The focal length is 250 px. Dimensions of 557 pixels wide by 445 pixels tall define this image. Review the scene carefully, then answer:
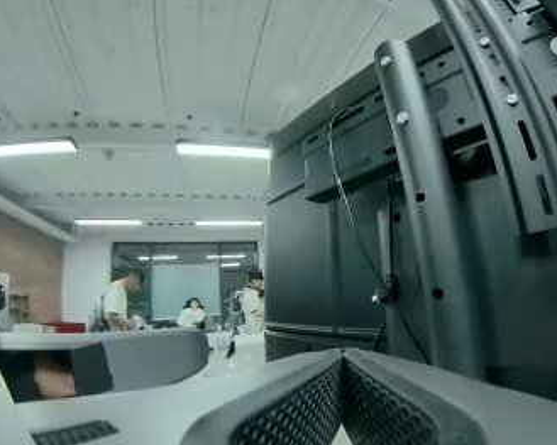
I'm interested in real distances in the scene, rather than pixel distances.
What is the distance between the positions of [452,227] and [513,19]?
0.916 feet

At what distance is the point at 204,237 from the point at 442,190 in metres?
5.665

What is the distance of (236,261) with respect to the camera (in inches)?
214.73

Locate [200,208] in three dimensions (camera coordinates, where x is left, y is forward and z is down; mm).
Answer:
(1383, 4645, -237)

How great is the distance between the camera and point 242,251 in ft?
17.922

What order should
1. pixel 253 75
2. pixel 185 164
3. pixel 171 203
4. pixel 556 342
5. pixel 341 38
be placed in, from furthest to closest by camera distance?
1. pixel 171 203
2. pixel 185 164
3. pixel 253 75
4. pixel 341 38
5. pixel 556 342

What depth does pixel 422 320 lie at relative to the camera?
0.278 metres

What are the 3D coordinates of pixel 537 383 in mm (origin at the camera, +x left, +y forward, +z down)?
(-247, 146, 169)

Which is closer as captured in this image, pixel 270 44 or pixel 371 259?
pixel 371 259

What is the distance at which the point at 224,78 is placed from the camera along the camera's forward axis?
206.6 cm

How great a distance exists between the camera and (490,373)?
0.192m

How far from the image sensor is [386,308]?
0.331 metres

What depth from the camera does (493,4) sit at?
18.7cm

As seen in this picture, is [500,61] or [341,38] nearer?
[500,61]

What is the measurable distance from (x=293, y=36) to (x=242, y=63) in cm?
47.0

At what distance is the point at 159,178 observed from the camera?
12.697 feet

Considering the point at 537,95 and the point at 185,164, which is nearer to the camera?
the point at 537,95

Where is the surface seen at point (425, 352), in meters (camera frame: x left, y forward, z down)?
(-0.175, 0.262, 0.166)

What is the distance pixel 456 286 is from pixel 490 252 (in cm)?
9.4

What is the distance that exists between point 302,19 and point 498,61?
1801mm

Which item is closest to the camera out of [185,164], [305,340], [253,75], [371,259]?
[371,259]

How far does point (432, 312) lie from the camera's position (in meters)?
0.191

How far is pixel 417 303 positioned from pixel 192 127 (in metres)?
2.892
